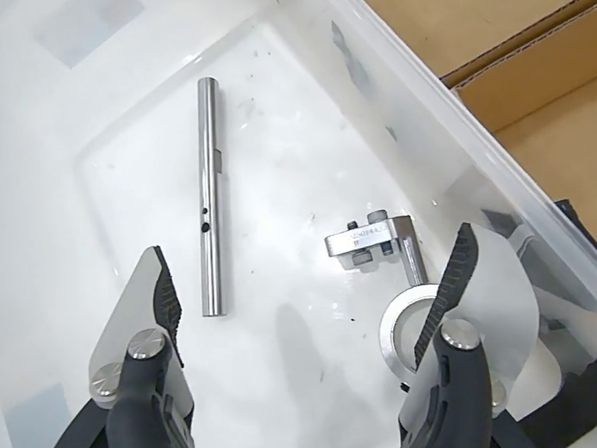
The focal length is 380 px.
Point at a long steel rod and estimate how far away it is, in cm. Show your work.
Pixel: (212, 196)
Edges: (207, 77), (213, 316)
Size in pixels = √((213 − 207)² + (316 − 77)²) = 239 px
True size ≈ 15.2 cm
Depth = focal length × true size ÷ size in pixels = 380 × 15.2 ÷ 239 = 24.2 cm
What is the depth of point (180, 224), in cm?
23.9
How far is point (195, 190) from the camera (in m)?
0.240
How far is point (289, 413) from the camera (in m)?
0.196
